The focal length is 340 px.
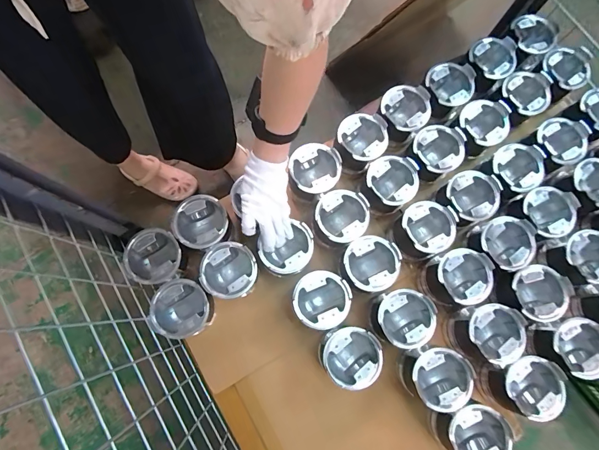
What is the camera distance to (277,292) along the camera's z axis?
684 millimetres

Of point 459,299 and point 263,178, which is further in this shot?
point 459,299

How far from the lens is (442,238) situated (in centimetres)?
63.3

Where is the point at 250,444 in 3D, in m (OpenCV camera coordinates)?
(-0.091, 0.401, 0.626)

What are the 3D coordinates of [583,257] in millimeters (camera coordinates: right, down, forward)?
(549, 64, 682)

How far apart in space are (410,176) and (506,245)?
0.773 ft

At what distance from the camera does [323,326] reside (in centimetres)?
60.0

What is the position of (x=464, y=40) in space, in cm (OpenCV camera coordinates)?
(60.1, -67.3, 127.8)

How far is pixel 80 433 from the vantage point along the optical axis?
0.88m

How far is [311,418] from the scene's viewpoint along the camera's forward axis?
0.65 metres

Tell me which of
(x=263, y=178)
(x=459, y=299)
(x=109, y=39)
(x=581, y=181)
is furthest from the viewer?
(x=109, y=39)

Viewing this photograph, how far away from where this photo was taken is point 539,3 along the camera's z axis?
786 millimetres

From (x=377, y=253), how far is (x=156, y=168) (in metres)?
0.70

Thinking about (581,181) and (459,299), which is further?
(581,181)

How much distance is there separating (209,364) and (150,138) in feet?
2.64

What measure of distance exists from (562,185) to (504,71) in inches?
10.50

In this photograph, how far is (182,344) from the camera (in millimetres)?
662

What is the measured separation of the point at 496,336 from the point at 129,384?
68.7 cm

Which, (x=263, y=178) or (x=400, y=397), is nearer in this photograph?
(x=263, y=178)

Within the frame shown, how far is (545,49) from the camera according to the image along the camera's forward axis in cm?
75.0

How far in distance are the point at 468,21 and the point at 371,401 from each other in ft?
4.73

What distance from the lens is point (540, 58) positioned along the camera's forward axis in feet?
2.49

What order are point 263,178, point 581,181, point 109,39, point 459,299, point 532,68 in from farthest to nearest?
point 109,39 → point 532,68 → point 581,181 → point 459,299 → point 263,178
